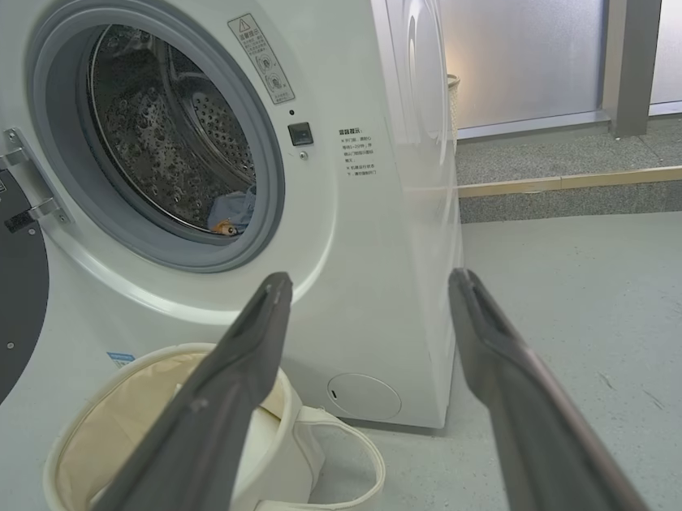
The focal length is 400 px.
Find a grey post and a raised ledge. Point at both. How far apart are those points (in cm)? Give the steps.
Grey post: at (632, 26), depth: about 102.1 cm
Raised ledge: at (665, 186), depth: about 98.6 cm
Offset across the image: about 43.0 cm
Depth offset = 102.1 - 98.6 = 3.5 cm
Straight-line distance = sqrt(offset across the image^2 + depth offset^2) = sqrt(43.0^2 + 3.5^2) = 43.1 cm
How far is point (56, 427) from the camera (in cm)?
79.1
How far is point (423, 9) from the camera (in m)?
0.512
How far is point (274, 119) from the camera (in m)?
0.420
